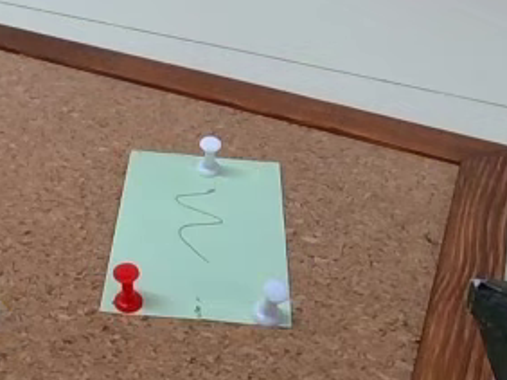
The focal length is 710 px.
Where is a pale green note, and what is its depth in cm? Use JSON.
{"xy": [198, 238], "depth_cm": 20.8}
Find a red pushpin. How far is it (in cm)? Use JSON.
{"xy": [130, 287], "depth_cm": 18.6}
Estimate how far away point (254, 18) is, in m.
0.36
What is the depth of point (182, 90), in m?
0.28
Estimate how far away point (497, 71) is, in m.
0.33
